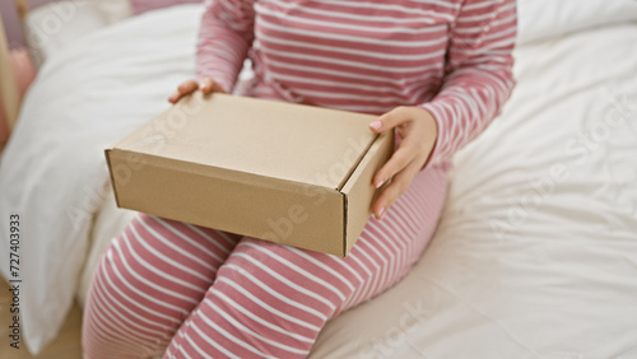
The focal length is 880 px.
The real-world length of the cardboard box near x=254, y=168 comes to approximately 309 millimetres.
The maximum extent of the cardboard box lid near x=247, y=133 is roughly 301 millimetres.
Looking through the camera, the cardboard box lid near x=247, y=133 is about 1059 millimetres away.
